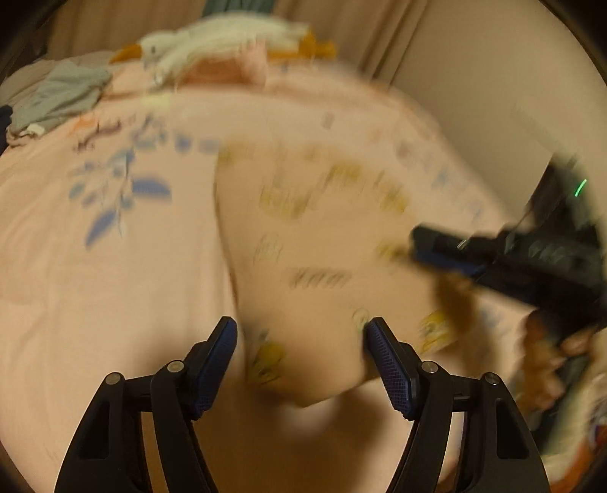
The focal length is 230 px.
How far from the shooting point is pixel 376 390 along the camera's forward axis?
0.122 meters

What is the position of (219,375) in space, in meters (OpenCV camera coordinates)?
(-0.033, 0.046, 0.081)

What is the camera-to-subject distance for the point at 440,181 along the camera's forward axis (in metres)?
0.396

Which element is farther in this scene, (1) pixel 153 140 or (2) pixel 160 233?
(1) pixel 153 140

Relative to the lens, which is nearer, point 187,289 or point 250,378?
point 250,378

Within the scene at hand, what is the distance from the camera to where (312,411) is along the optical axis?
0.107 meters

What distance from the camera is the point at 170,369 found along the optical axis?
66 mm

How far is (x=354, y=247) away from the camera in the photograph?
0.155 m

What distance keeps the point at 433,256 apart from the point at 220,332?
0.145 m

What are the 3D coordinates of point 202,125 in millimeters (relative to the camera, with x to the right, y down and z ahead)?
(-146, -194, 273)

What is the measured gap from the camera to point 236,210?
0.162m

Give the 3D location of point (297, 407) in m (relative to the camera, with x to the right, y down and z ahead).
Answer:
(-0.003, 0.079, 0.107)

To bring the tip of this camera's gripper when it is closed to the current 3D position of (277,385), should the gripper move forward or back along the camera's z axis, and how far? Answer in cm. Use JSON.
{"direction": "back", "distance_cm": 2.9}

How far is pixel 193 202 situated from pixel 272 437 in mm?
175

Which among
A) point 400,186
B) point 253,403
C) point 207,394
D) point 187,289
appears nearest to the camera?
point 207,394

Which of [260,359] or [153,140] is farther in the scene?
[153,140]

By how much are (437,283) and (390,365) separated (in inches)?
3.93

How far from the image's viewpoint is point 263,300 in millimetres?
122

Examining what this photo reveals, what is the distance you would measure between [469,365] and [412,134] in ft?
2.003

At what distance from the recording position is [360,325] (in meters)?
0.118

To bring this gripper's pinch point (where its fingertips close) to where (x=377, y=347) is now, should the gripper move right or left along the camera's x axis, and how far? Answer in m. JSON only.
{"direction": "right", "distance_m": 0.034}

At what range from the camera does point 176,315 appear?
11.6cm

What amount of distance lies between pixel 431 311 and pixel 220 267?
0.142 metres

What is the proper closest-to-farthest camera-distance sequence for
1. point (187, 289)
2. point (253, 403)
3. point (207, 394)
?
point (207, 394), point (253, 403), point (187, 289)

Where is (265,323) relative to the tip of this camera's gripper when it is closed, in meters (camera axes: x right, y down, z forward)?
(-0.019, -0.003, -0.016)

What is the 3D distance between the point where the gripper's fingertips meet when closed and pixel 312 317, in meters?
0.016

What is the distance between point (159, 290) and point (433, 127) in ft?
2.842
